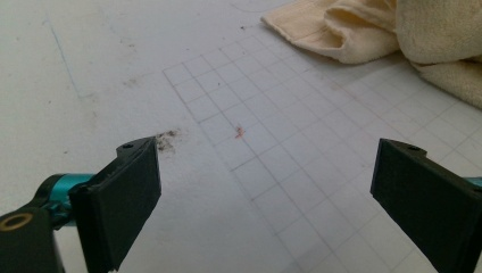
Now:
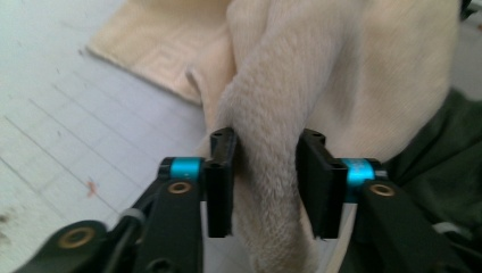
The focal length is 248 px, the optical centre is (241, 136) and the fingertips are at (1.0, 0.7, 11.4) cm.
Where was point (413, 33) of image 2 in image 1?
out of view
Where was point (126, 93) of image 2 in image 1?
[277, 66]
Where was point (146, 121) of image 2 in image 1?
[291, 92]
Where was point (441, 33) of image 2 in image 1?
out of view
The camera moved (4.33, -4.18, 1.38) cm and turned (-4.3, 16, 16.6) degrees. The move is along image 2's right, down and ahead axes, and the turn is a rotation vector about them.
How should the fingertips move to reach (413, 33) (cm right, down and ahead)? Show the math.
In image 1: out of view, so can't triangulate
Estimated depth ≈ 13.0 cm
Right of the camera = (x - centre x) · depth / focal length = (413 - 241) · 13.0 / 248 = 9.0 cm
Down from the camera = (y - centre y) · depth / focal length = (33 - 136) · 13.0 / 248 = -5.4 cm
From the fingertips = (right, down, depth) - fingertips = (9.0, -5.4, 13.0) - (1.0, 0.7, 11.4) = (8.0, -6.1, 1.6) cm
Is that point where the fingertips would close? no
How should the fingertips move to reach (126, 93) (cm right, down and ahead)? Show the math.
In image 1: (277, 66)
Lens distortion: small
Corrected for the turn = (277, 66) rotated by (4.3, -16, -16.6) degrees = (183, 47)
Shift in x = 183 - 126 = 57 px
Pixels from centre = 183 - 241 = -58 px
Depth = (focal length · move right - pixels from centre · move ahead) / shift = (248 · 4.33 - (-58) · 1.38) / 57 = (1073.84 - (-80.04)) / 57 = 1153.88 / 57 = 20.2 cm
Right of the camera = (x - centre x) · depth / focal length = (126 - 241) · 20.2 / 248 = -9.4 cm
Down from the camera = (y - centre y) · depth / focal length = (93 - 136) · 20.2 / 248 = -3.5 cm
From the fingertips = (right, down, depth) - fingertips = (-9.4, -3.5, 20.2) - (1.0, 0.7, 11.4) = (-10.4, -4.2, 8.8) cm
Is that point where the fingertips would close? no
